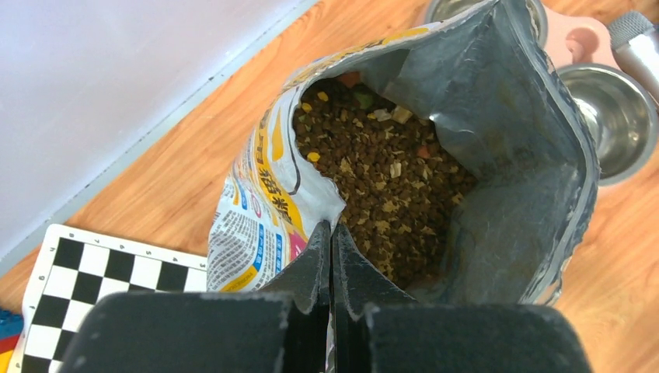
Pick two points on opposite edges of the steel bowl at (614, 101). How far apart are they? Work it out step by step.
Actual size ≈ 12.1 cm
Edges: (596, 63), (637, 171)
Size in the image = √((637 − 596)² + (171 − 63)²) = 116 px
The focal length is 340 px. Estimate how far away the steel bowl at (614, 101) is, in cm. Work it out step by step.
Depth = focal length × actual size / size in the image = 340 × 12.1 / 116 = 35.5 cm
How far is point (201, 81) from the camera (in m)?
0.453
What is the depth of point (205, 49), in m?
0.417
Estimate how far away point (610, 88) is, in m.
0.361
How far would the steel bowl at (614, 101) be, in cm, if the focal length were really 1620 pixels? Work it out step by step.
Depth = focal length × actual size / size in the image = 1620 × 12.1 / 116 = 169.0 cm
